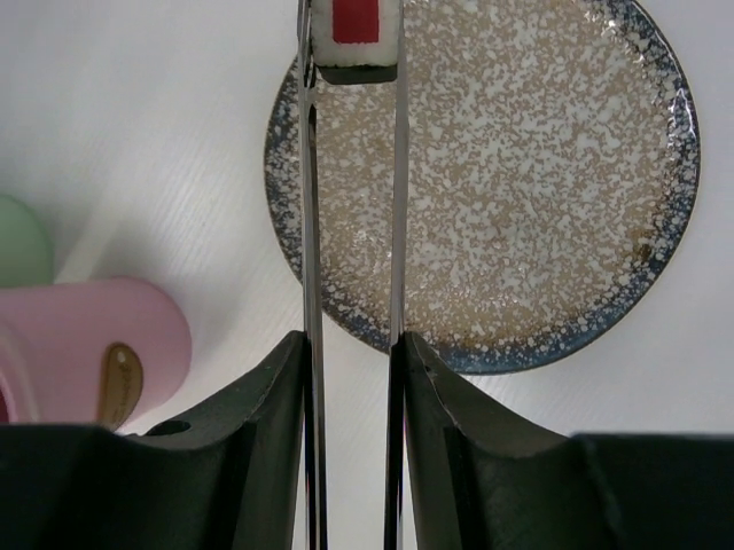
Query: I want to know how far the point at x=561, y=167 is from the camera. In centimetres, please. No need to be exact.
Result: Around 30 centimetres.
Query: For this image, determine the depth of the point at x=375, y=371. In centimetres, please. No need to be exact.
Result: Roughly 32 centimetres.
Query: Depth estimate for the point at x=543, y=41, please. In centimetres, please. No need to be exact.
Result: Approximately 29 centimetres.
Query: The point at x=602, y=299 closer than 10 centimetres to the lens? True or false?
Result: False.
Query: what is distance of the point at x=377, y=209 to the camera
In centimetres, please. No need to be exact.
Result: It's 31 centimetres away.
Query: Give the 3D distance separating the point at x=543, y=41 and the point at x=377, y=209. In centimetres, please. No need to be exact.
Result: They're about 15 centimetres apart.
